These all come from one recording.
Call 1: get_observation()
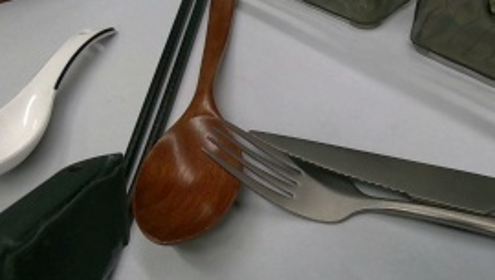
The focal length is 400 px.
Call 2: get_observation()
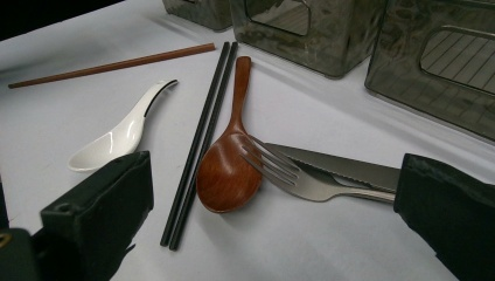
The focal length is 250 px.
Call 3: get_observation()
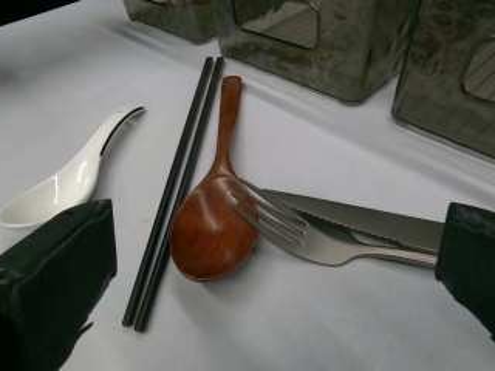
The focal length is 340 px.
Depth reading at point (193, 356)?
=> 5.2 inches
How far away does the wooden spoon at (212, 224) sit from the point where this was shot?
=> 6.2 inches
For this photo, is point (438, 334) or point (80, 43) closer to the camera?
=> point (438, 334)
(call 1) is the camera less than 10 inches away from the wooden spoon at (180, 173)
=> yes
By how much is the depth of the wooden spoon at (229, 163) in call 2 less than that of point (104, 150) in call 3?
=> 2.2 inches
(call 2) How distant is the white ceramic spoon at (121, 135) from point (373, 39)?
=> 9.3 inches
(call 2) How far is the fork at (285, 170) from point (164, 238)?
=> 3.3 inches
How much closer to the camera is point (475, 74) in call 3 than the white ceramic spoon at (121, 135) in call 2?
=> 1.2 inches
